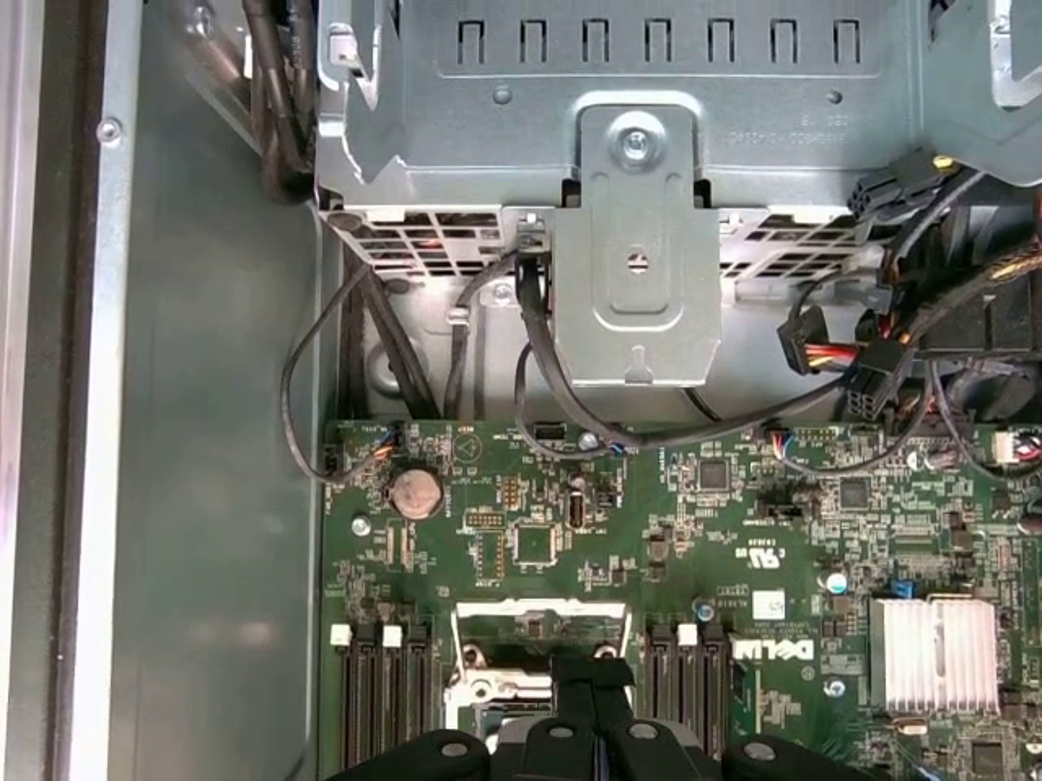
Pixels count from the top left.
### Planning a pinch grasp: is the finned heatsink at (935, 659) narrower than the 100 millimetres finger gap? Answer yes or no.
Yes

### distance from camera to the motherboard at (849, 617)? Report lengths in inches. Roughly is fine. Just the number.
10

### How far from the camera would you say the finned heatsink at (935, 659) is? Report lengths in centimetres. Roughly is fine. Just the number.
25

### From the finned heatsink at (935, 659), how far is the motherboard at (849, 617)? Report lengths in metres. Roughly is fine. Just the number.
0.03

